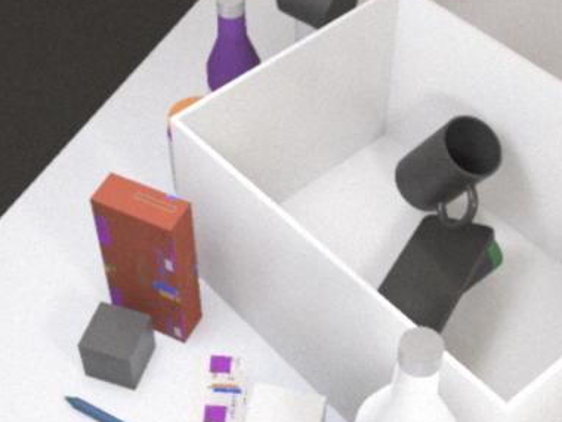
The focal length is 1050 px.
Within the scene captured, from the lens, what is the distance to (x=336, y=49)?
108.1 centimetres

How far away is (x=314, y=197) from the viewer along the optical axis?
1.193 meters

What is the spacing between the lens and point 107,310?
1.029 meters

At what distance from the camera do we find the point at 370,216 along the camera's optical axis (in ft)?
3.854

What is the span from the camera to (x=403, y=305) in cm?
102.2

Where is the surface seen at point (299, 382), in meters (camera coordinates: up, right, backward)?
(-0.168, 0.018, -1.041)

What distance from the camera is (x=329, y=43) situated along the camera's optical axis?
1.065m

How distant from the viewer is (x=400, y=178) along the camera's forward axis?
3.641 feet

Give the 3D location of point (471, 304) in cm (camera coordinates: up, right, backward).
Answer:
(-9.5, 19.3, -109.9)

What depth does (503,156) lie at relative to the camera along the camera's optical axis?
1111 mm

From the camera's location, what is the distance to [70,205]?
119.0cm

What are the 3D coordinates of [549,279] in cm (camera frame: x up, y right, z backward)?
(-7.0, 27.6, -112.0)
